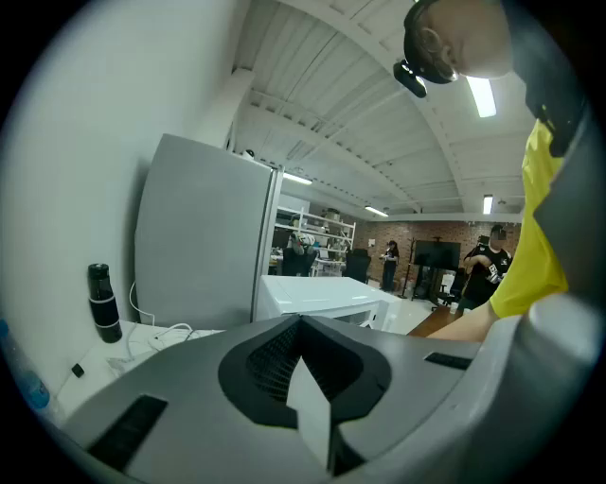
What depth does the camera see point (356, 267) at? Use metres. 3.254m
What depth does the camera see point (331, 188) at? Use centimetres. 431.6cm
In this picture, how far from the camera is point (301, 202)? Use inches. 191.8in
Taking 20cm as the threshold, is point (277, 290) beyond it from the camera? yep
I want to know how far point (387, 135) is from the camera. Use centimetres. 168.6cm
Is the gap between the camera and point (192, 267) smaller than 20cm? nope
